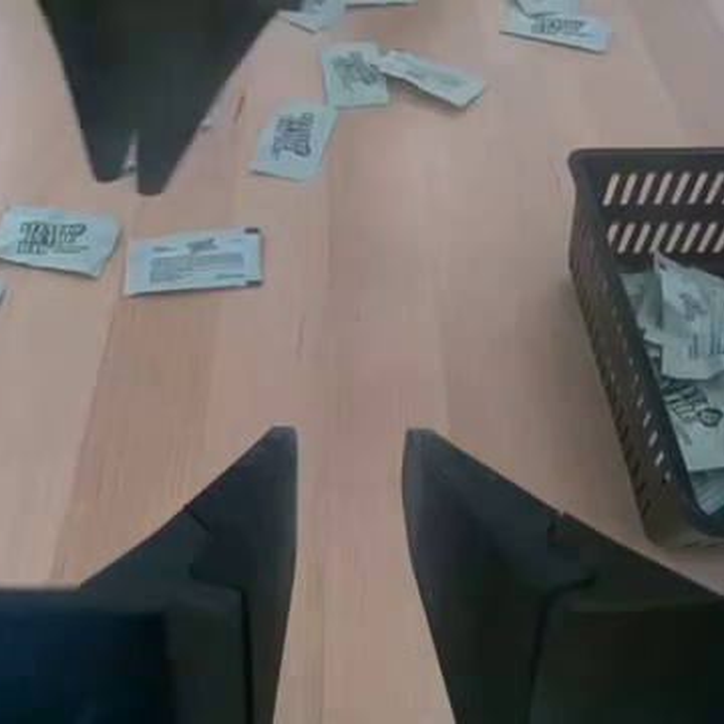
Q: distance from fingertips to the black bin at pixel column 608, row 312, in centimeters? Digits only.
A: 16.8
